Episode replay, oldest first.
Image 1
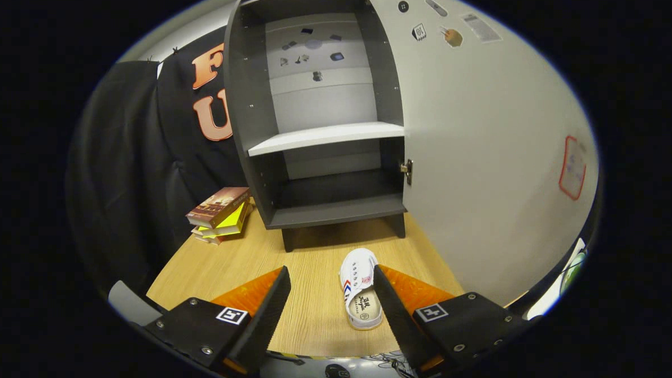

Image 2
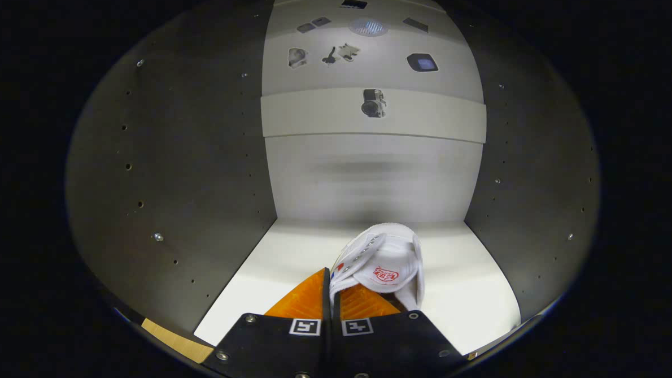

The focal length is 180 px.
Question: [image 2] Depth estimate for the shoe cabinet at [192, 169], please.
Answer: 13.2 cm

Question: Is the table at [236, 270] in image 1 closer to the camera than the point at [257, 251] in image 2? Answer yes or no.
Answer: no

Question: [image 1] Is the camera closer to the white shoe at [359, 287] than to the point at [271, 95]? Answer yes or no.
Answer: yes

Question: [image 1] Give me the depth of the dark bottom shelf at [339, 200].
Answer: 47.5 cm

